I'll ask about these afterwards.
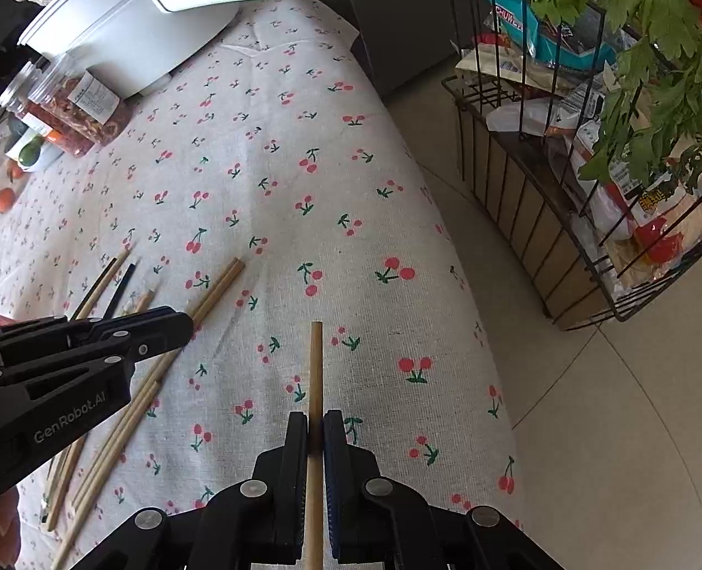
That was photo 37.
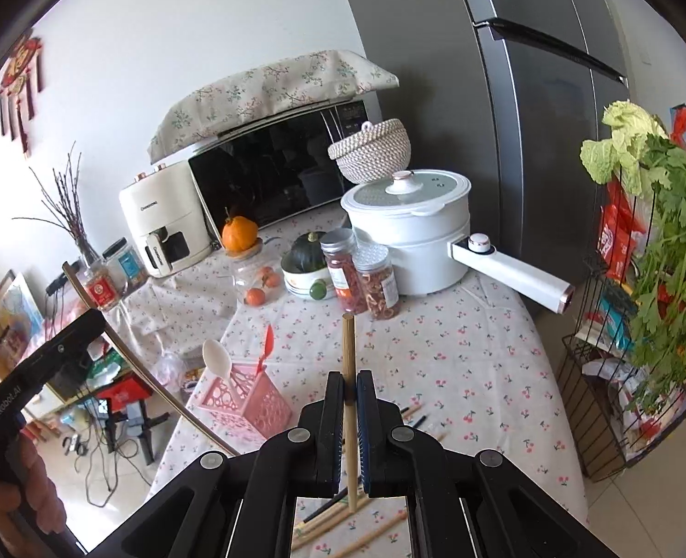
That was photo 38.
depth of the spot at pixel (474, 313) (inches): 16.9
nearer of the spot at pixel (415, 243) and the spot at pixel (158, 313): spot at pixel (415, 243)
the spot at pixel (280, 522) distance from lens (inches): 1.7
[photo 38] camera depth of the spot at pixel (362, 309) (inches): 19.9
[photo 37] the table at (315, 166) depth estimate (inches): 7.5
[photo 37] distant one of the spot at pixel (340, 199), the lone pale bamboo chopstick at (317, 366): spot at pixel (340, 199)
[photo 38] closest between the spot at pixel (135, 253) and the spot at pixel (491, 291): spot at pixel (491, 291)
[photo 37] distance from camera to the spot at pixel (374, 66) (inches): 19.8
